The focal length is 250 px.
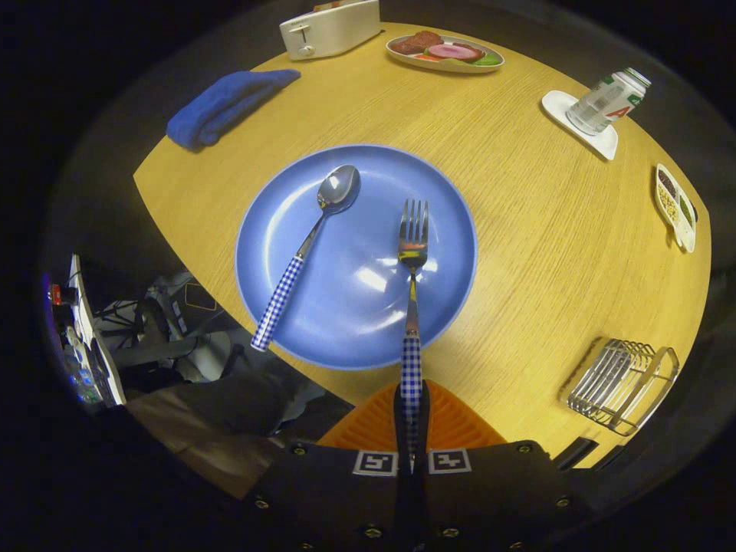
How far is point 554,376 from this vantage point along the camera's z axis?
0.609 ft

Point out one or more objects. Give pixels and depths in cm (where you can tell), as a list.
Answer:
- fork (412, 291)
- white coaster (560, 107)
- counter (530, 252): 20.3 cm
- blue plate (300, 307): 20.5 cm

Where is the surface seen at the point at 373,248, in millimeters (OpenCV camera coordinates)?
(4, -27, 213)

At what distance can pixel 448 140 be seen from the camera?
0.226 metres

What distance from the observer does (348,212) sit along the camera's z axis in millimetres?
218

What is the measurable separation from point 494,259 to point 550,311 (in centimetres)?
8.5

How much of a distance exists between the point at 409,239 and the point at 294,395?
1.703 feet

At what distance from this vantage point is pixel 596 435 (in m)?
0.159

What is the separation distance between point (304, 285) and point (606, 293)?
31.9 centimetres

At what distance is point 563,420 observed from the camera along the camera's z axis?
6.91 inches

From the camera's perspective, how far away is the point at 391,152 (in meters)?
0.202

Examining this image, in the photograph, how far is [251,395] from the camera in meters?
0.374

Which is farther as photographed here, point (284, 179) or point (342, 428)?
point (284, 179)

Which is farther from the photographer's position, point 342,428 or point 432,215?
point 432,215

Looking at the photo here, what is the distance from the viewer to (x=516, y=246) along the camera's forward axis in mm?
206

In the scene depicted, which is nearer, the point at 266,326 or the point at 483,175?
the point at 266,326

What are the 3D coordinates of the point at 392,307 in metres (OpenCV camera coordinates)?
(0.019, 0.030, 0.202)

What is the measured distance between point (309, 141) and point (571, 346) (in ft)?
1.266
